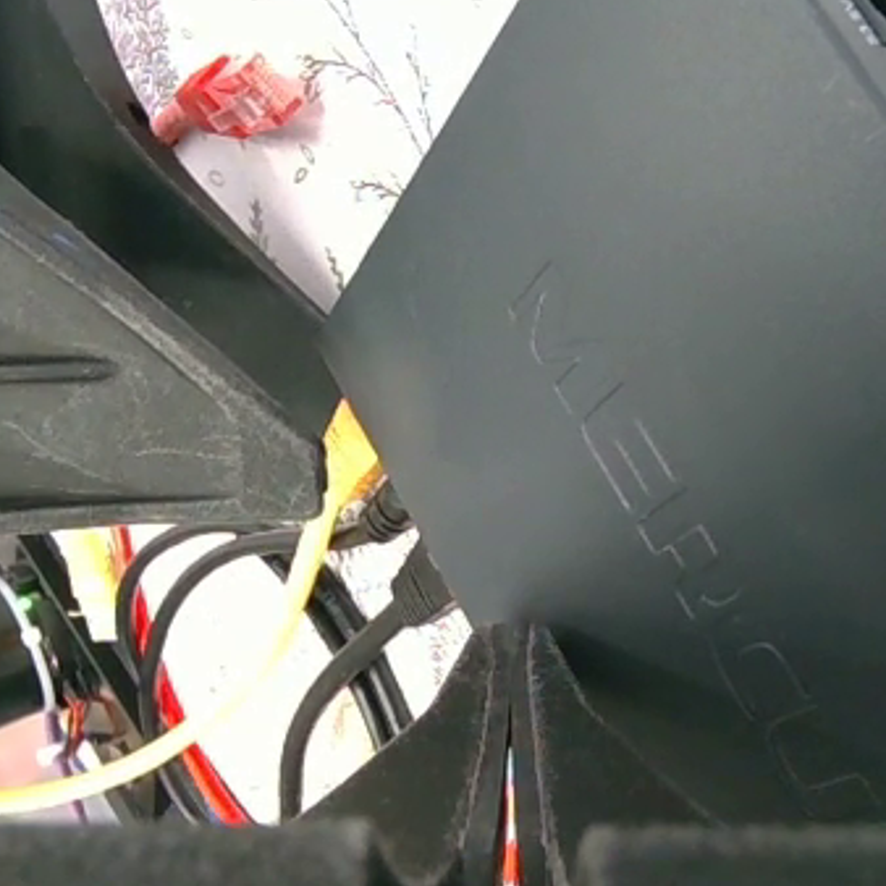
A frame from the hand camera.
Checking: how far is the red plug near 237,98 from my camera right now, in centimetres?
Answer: ~19.9 cm
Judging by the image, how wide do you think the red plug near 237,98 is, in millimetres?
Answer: ~15 mm
